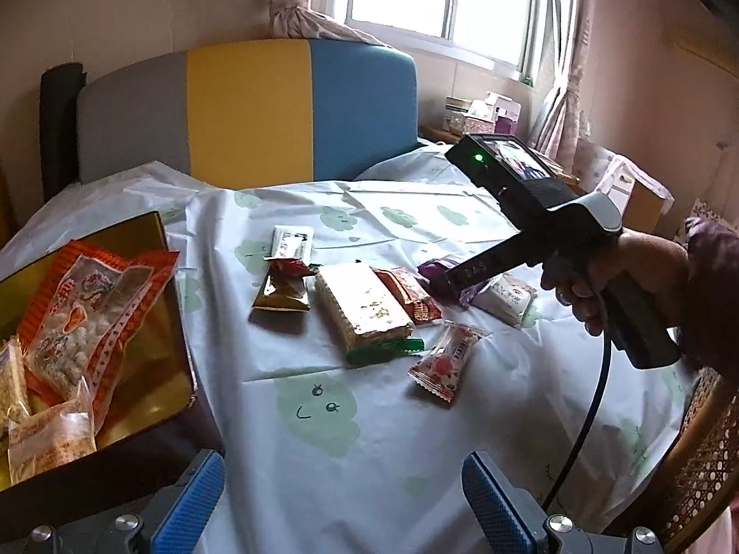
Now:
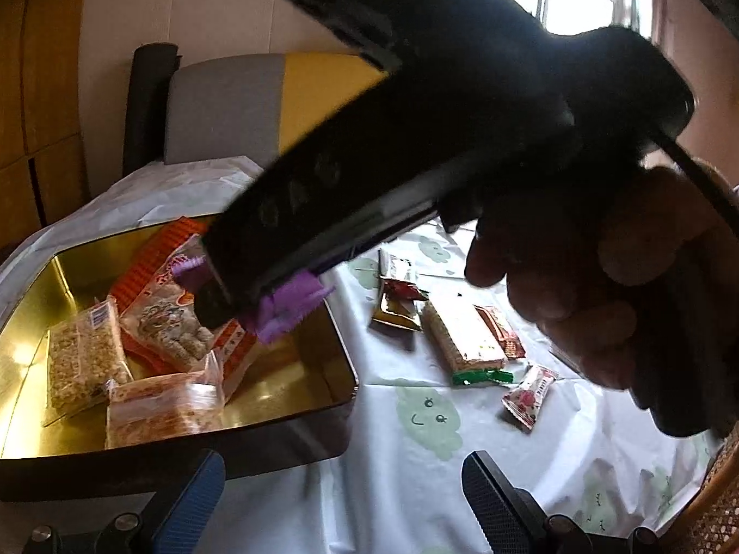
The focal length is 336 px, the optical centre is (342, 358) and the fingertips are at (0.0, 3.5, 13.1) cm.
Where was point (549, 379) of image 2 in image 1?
[472, 338]
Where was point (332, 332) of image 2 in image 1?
[181, 336]
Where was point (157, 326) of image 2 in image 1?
[46, 359]
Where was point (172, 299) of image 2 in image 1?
[60, 328]
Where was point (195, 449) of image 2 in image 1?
[76, 479]
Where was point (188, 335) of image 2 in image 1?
[69, 363]
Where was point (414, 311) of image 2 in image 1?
[303, 289]
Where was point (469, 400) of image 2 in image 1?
[368, 380]
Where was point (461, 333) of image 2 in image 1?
[353, 303]
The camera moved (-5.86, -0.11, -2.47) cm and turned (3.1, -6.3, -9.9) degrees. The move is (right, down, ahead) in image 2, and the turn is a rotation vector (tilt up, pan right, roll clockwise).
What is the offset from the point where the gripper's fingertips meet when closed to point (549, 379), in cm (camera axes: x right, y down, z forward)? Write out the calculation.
In image 1: (472, 338)
Lens distortion: too large to triangulate
Depth by eye ≈ 25.5 cm
Right of the camera ≈ 18.3 cm
Down from the camera ≈ 1.8 cm
From the fingertips = (right, down, depth) - fingertips = (18.3, 1.8, 25.5) - (0.0, 3.5, 13.1) = (18.3, -1.7, 12.4) cm
Between the fingers? no
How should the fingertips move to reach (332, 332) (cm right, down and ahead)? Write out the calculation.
In image 1: (181, 336)
Lens distortion: too large to triangulate
Depth by eye ≈ 19.8 cm
Right of the camera = (x - centre x) × depth / focal length = (332 - 342) × 19.8 / 336 = -0.6 cm
Down from the camera = (y - centre y) × depth / focal length = (332 - 358) × 19.8 / 336 = -1.5 cm
From the fingertips = (right, down, depth) - fingertips = (-0.6, -1.5, 19.8) - (0.0, 3.5, 13.1) = (-0.6, -5.0, 6.7) cm
Between the fingers? no
